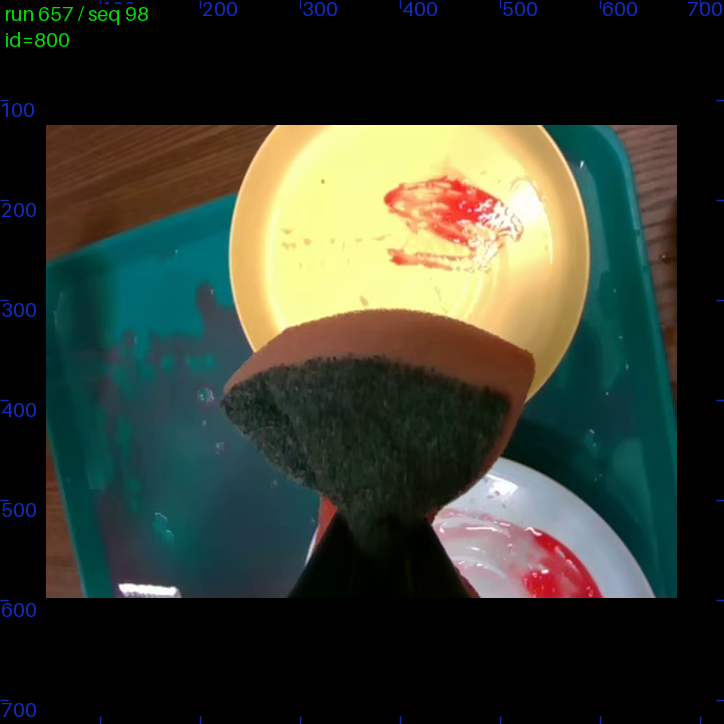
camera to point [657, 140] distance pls Looks like 0.213 m.
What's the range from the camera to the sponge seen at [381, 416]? About 0.083 m.
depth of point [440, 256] Point [440, 256] sits about 0.243 m away.
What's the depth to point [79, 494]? Close to 0.376 m.
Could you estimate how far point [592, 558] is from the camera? 0.229 m.
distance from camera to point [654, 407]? Somewhere near 0.219 m.
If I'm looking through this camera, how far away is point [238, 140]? The camera is 0.297 m from point [238, 140].
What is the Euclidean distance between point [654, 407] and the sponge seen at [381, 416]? The distance is about 0.192 m.
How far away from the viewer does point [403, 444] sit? Its depth is about 0.083 m.
